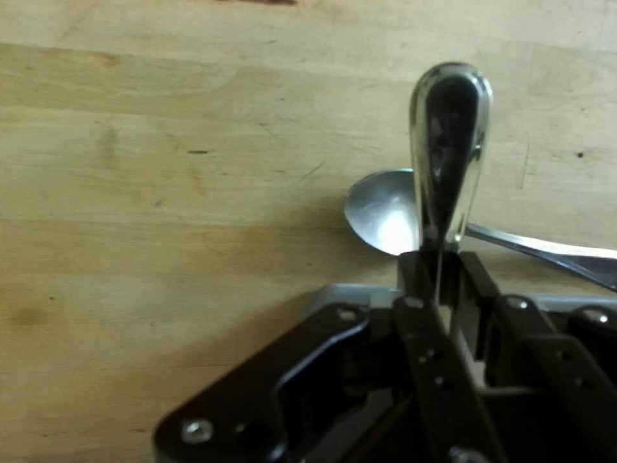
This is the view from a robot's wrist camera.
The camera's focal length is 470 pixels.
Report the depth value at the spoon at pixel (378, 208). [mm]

Maybe 204 millimetres.

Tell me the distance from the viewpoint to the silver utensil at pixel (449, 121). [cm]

Depth: 15.4 centimetres.

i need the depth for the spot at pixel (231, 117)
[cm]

That's 20.9 centimetres.

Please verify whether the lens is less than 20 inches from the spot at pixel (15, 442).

Yes

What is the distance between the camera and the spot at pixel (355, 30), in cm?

Around 20.6 centimetres.

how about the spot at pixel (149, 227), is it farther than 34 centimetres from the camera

No

